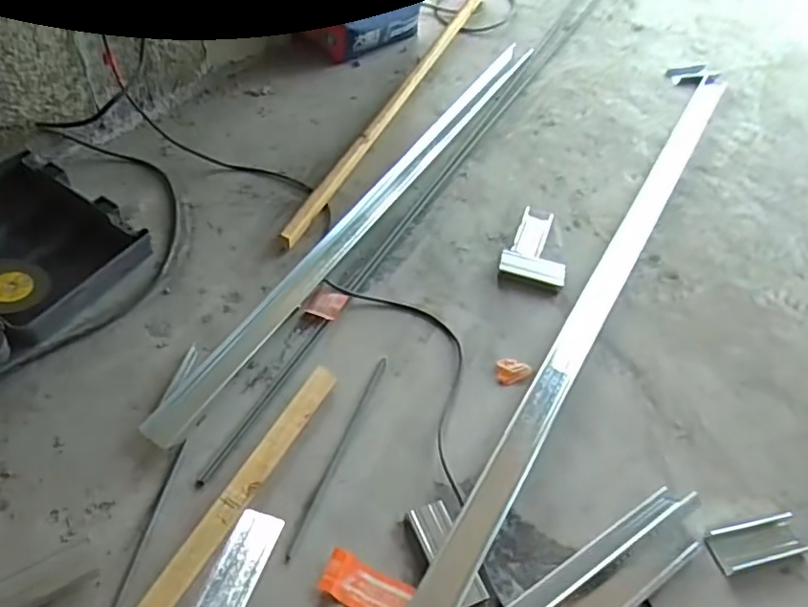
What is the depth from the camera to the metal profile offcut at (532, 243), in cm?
103.1
